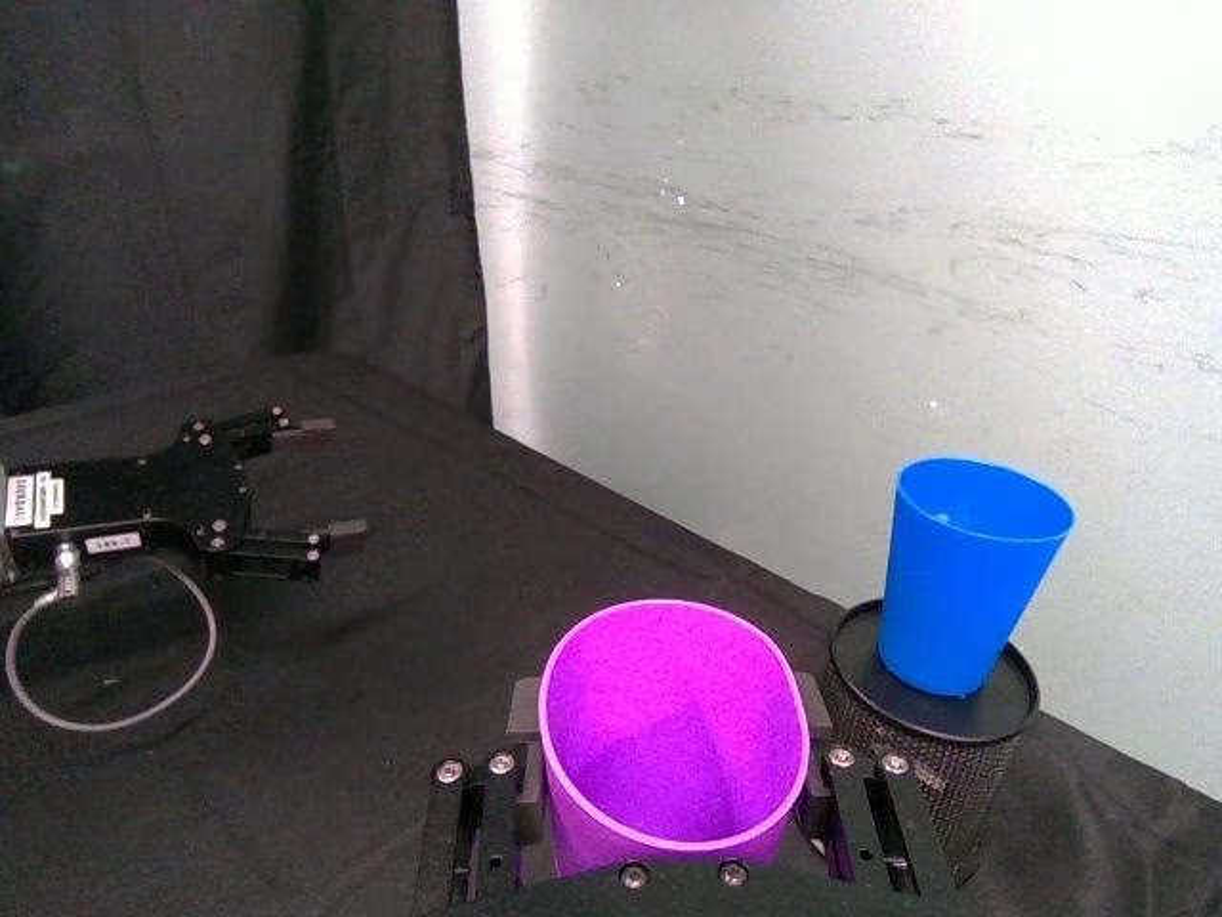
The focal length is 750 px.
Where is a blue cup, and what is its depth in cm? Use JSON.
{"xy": [961, 597], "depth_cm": 27.4}
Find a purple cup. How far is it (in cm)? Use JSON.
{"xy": [673, 721], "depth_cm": 16.9}
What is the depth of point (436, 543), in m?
0.546
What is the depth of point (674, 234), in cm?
85.4
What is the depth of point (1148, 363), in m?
0.589
